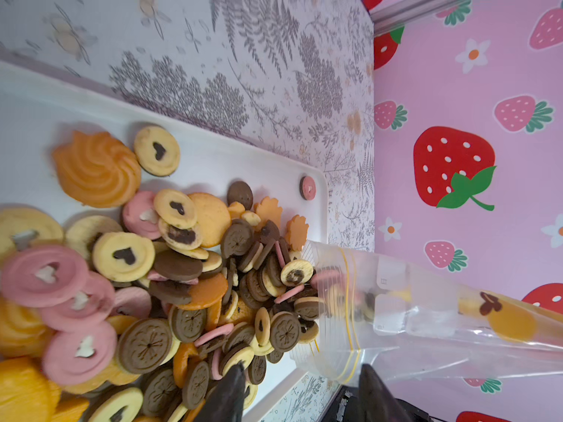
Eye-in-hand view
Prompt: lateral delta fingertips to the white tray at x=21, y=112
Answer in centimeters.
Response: Left: 14.1 centimeters

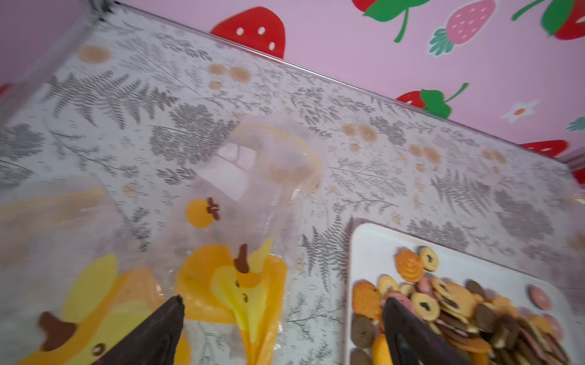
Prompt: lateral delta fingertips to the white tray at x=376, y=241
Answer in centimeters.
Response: Right: 12.7 centimeters

